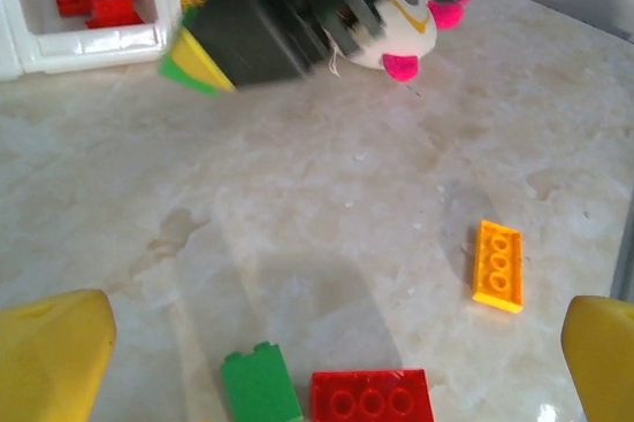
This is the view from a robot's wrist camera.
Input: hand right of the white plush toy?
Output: No
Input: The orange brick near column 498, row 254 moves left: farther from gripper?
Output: No
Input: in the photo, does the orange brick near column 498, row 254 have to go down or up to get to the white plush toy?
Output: Up
